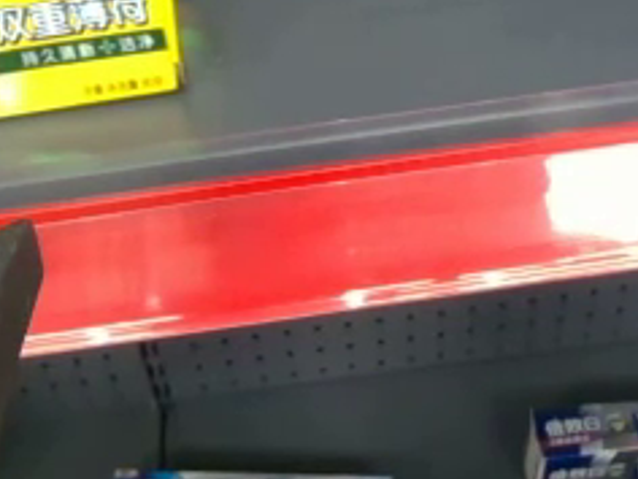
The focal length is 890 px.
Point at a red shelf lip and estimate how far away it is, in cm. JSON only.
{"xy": [214, 255], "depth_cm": 24.7}
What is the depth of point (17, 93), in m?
0.27
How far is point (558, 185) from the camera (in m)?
0.25
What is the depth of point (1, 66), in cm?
26.5
